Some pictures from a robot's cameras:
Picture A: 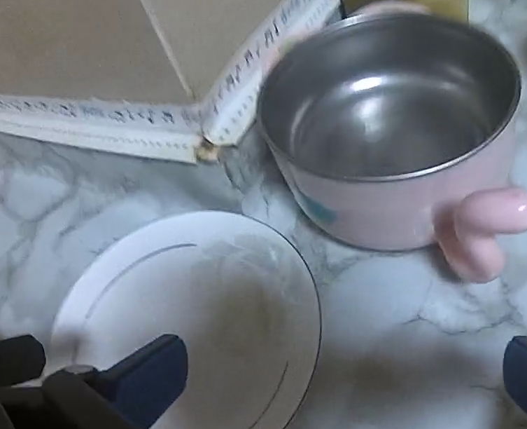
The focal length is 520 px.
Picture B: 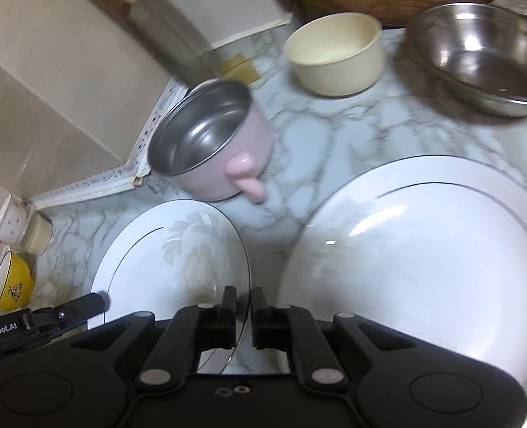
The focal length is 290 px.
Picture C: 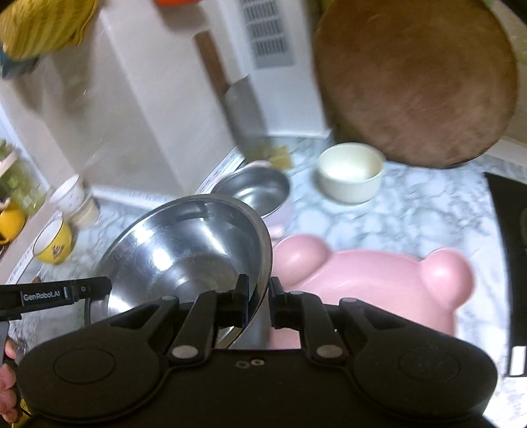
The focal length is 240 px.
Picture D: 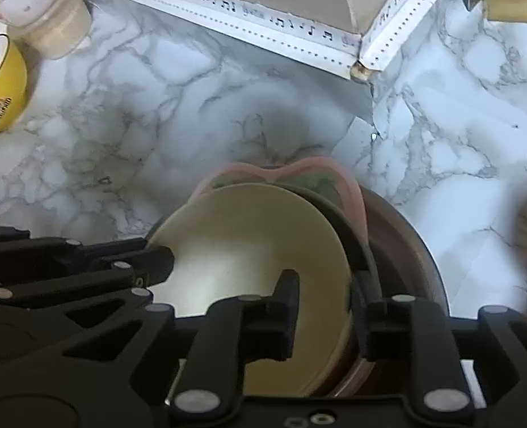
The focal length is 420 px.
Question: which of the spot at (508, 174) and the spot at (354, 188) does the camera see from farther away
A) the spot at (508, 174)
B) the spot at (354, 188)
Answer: A

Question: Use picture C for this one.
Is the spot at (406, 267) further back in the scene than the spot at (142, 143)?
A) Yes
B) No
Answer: B

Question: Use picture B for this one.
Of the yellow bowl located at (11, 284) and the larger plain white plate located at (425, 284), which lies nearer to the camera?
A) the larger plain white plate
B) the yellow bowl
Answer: A

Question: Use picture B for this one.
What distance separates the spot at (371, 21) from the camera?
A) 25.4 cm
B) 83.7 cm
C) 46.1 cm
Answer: A

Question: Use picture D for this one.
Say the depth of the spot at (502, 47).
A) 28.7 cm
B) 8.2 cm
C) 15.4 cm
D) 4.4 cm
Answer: A

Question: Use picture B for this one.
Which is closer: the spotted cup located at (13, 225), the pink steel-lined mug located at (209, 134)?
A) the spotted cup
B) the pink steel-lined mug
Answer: B

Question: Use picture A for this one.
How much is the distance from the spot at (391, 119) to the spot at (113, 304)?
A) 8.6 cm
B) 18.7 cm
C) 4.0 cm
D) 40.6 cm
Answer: B

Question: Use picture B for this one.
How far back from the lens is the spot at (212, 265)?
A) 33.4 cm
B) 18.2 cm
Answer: B

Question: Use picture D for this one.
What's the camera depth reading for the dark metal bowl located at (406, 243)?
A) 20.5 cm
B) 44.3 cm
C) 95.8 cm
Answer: A

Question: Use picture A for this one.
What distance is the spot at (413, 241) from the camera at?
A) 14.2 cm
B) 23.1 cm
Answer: B

